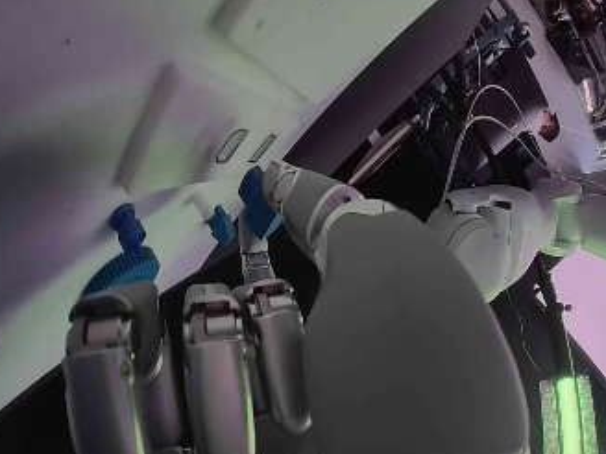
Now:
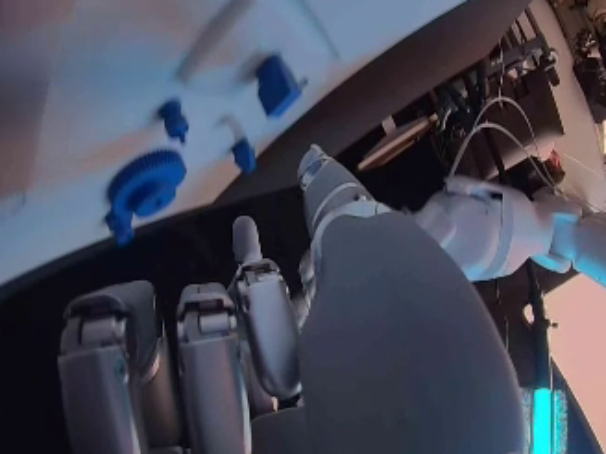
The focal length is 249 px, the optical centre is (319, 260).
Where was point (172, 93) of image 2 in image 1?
[118, 201]
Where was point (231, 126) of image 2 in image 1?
[197, 205]
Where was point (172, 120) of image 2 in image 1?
[126, 228]
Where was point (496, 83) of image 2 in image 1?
[474, 71]
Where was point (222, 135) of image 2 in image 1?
[190, 214]
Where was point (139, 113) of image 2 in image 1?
[85, 235]
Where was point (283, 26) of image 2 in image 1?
[229, 90]
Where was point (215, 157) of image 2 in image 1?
[190, 233]
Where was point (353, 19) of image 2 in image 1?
[315, 54]
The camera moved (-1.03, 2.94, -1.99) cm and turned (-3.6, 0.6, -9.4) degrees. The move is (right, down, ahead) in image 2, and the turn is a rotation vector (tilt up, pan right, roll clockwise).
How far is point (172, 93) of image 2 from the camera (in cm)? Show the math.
Match in image 1: (118, 201)
Lens distortion: too large to triangulate
Depth by eye: about 11.2 cm
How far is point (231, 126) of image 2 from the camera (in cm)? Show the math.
Match in image 1: (197, 205)
Lens distortion: too large to triangulate
Depth by eye: about 19.0 cm
